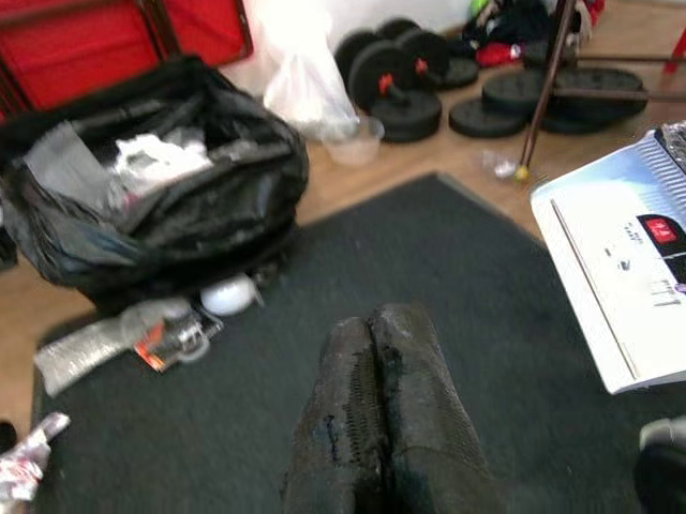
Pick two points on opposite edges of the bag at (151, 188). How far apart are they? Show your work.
Physical size ≈ 49.9 cm
Edges: (11, 240), (300, 135)
Size in pixels = √((300 − 11)² + (240 − 135)²) = 307 px
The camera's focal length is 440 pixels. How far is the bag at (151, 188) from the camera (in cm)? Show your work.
Distance = focal length × physical size ÷ size in pixels = 440 × 49.9 ÷ 307 = 71.5 cm
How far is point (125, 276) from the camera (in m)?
0.685
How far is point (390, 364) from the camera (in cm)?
6.9
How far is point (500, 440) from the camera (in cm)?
58.0
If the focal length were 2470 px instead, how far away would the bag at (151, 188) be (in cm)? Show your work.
Distance = focal length × physical size ÷ size in pixels = 2470 × 49.9 ÷ 307 = 401.5 cm
